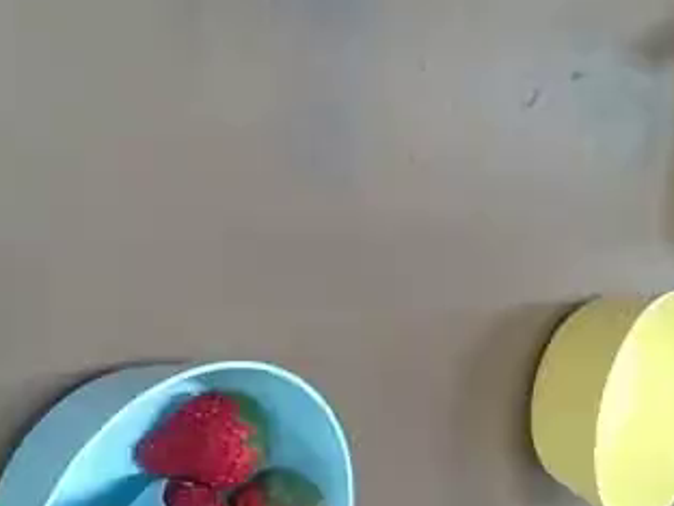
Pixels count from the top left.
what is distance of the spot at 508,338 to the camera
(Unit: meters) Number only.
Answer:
0.394
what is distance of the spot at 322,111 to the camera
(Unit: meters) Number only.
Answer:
0.305
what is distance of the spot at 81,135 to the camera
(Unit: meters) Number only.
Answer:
0.245
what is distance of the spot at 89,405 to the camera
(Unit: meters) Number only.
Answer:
0.223
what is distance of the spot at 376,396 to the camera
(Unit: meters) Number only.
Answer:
0.339
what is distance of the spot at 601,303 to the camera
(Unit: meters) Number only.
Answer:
0.417
